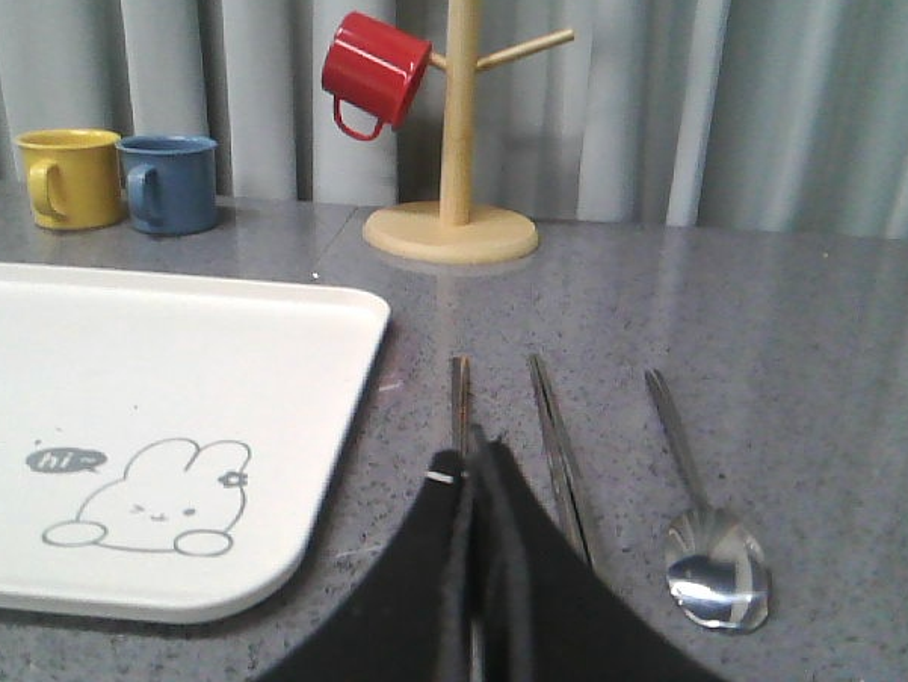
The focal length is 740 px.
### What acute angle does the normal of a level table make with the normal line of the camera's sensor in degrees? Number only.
65

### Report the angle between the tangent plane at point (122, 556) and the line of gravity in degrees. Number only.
89

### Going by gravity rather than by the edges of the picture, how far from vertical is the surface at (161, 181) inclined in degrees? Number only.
1

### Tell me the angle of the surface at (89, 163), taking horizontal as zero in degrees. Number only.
89

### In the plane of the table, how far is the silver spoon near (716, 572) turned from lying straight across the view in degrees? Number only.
79

